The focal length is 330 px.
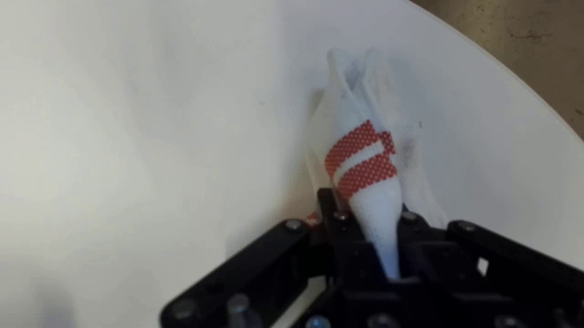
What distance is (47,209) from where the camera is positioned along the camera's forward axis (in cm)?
22.9

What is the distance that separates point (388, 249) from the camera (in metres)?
0.121

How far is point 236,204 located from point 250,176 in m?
0.022

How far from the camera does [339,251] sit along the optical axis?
0.102m

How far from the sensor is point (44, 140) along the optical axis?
0.721 ft

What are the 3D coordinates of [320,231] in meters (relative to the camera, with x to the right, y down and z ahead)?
(0.011, 0.026, 0.128)

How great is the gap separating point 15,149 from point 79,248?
77 mm

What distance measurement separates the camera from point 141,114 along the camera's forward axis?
0.705 feet

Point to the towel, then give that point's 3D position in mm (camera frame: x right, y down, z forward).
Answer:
(365, 159), at (30, -2, 135)

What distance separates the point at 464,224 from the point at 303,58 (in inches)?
5.24

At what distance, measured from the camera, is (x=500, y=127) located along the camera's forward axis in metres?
0.210

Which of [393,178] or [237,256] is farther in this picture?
[393,178]

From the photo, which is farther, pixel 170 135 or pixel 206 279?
pixel 170 135

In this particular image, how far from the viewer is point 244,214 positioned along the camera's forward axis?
227 mm

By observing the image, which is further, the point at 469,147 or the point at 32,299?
the point at 32,299

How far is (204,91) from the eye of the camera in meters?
0.211

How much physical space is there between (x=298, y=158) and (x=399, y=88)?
0.253ft

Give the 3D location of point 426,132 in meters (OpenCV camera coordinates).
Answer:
(0.085, -0.020, 0.212)
